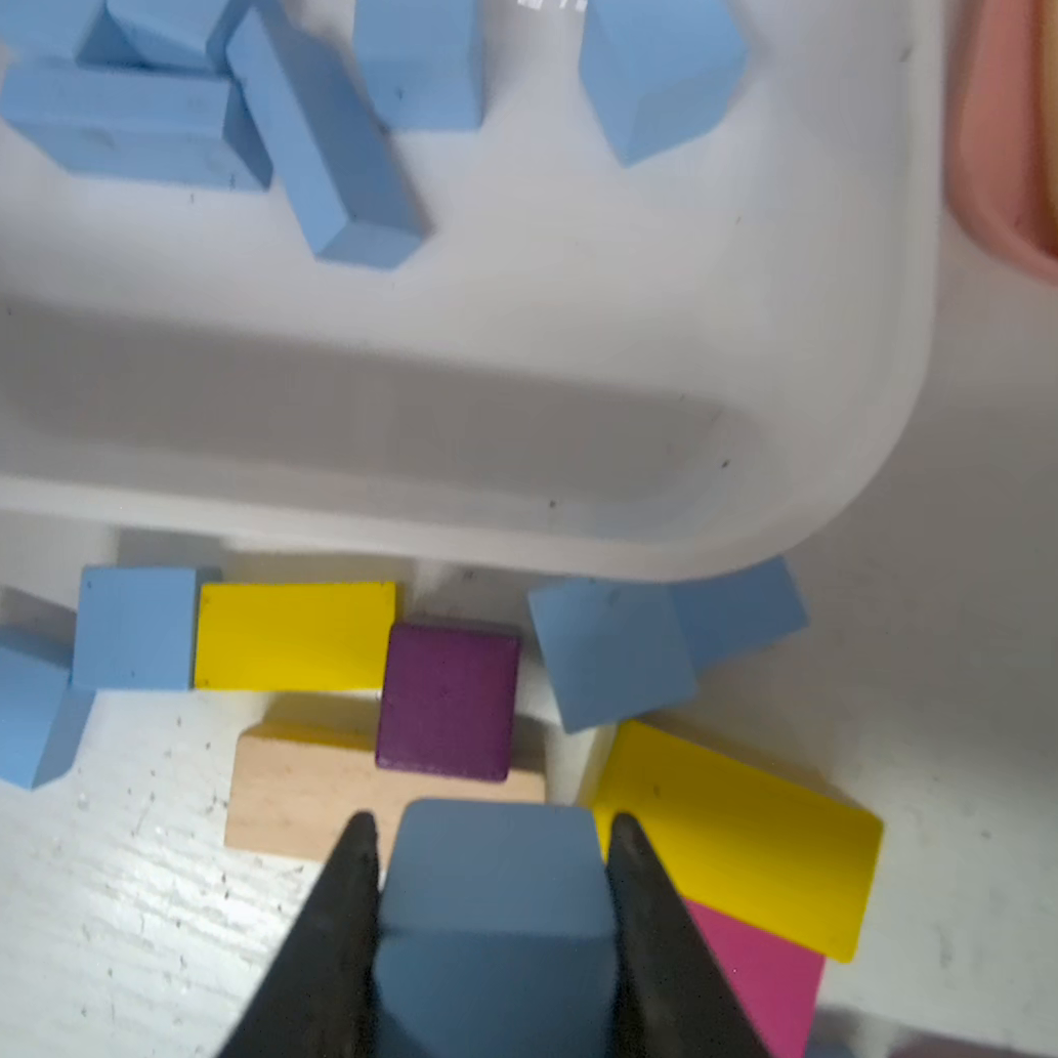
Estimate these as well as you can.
What depth would a depth sensor at the camera report for the pink tray at column 1000, row 204 (inches)?
I'd estimate 7.3 inches.

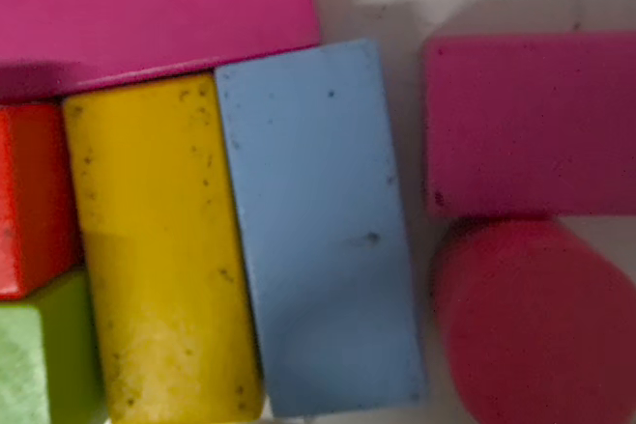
What depth would a depth sensor at the camera report for the blue block at column 305, row 101 (inches)?
I'd estimate 4.4 inches.

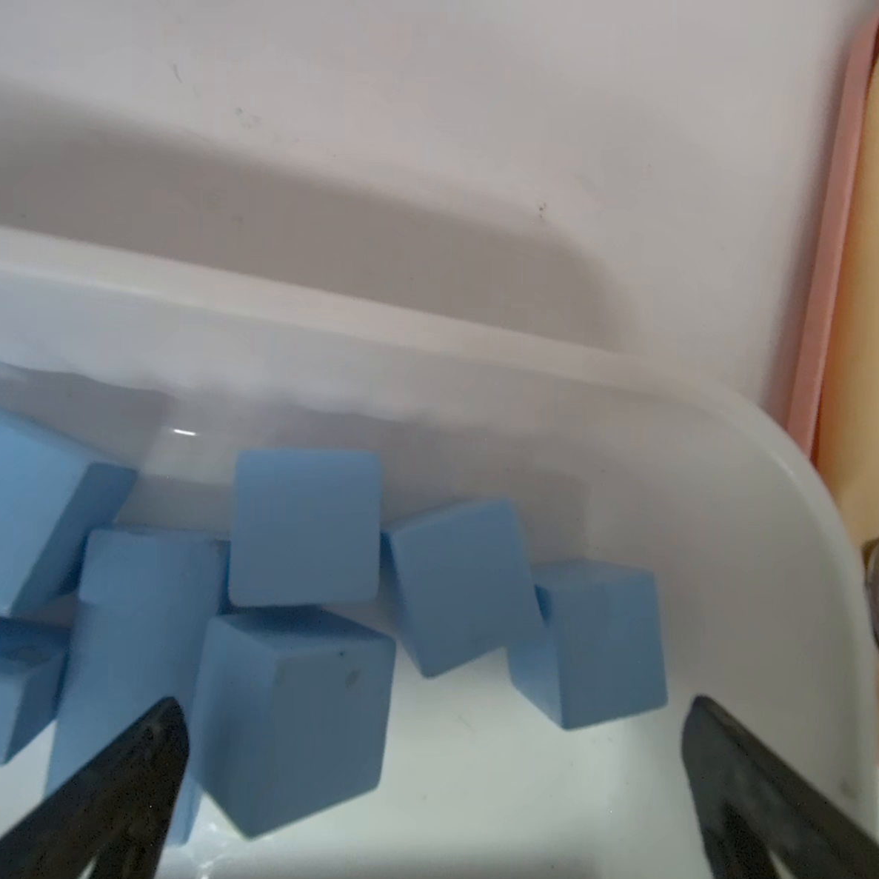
What depth would a depth sensor at the camera report for the white tray at column 758, row 572 (inches)?
I'd estimate 4.2 inches.

